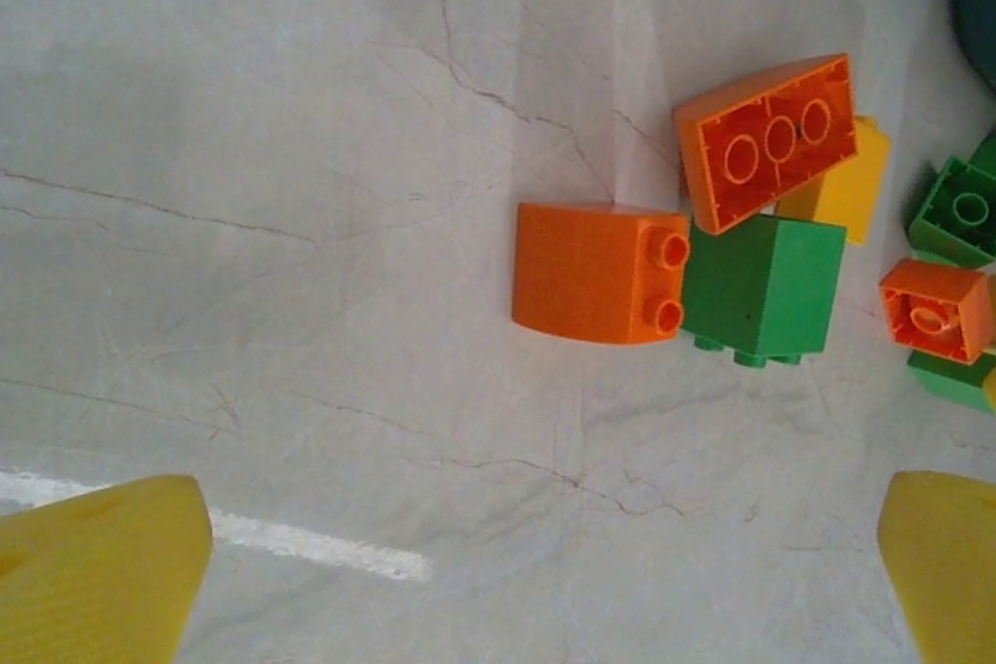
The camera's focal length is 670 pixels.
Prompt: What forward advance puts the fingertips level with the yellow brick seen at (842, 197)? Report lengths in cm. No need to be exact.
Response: 14

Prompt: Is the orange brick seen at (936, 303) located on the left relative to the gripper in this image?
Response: No.

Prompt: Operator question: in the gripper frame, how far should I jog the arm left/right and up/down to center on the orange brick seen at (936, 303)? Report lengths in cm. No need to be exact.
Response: 15 right / 6 down

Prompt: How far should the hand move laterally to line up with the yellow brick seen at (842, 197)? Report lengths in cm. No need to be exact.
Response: 10 right

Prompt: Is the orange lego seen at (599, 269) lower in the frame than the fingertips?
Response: No.

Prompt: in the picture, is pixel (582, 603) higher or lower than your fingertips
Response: Lower.

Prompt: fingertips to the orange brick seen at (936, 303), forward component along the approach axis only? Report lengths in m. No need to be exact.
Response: 0.15

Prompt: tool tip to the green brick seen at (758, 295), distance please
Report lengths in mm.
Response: 111

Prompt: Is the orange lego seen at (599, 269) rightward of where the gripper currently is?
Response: Yes.

